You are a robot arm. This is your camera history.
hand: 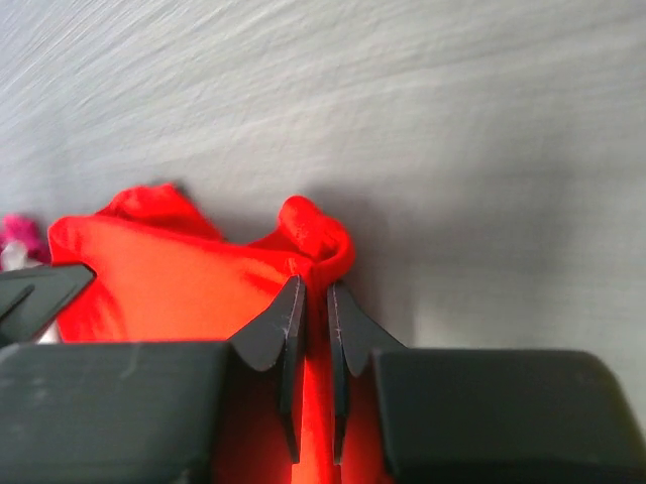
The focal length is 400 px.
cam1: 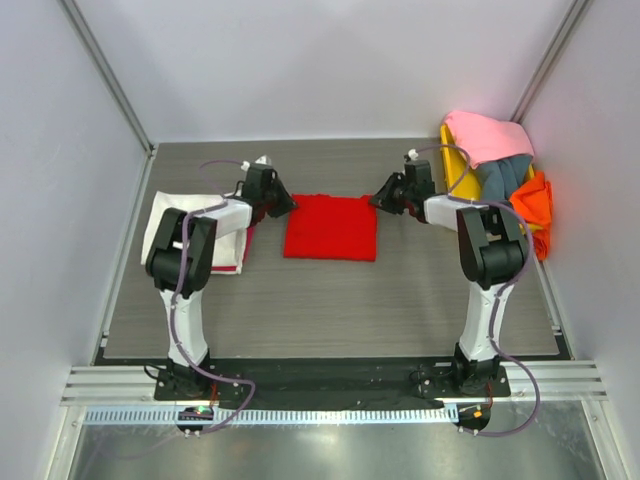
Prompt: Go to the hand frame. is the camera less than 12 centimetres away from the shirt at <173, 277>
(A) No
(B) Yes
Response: A

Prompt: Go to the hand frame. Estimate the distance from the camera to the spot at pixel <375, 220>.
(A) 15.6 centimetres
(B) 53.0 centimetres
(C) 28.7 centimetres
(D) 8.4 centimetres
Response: A

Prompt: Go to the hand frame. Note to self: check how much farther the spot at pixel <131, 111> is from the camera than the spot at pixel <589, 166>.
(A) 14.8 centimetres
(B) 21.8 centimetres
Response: A

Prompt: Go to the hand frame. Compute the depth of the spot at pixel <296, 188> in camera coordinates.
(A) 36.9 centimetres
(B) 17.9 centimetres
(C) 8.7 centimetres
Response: B

